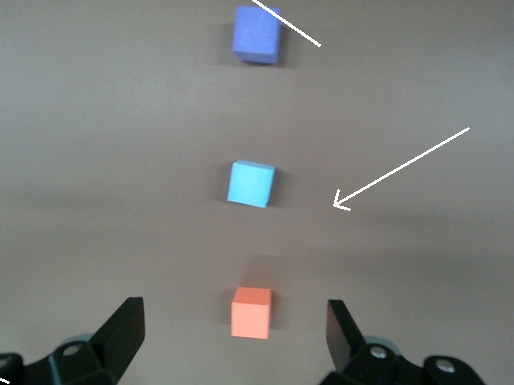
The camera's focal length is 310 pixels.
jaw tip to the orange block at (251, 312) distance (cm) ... 38.2
